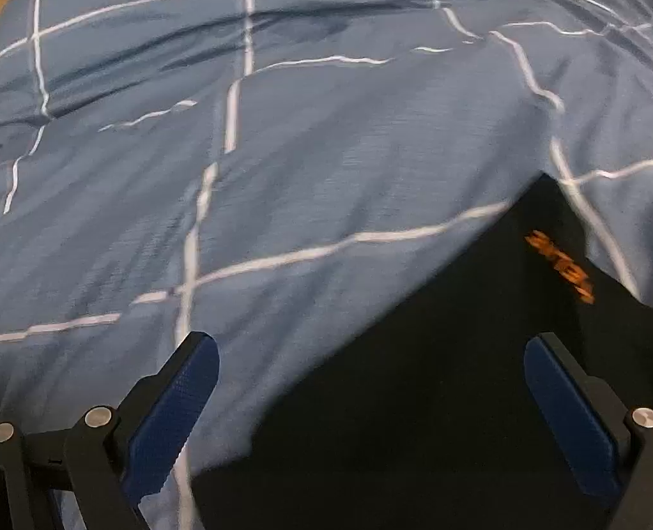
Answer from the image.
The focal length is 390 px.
1. Could you tell me how far apart point (310, 156) and point (532, 370) really are?
roughly 246 mm
2. Give a pixel on the blue checked duvet, and its distance along the optical axis in millimeters.
(248, 151), 324 mm
3. 300 mm: is the orange logo farther than that from the camera?
no
4. What is the distance between the camera and point (216, 10)?
458 mm, roughly.
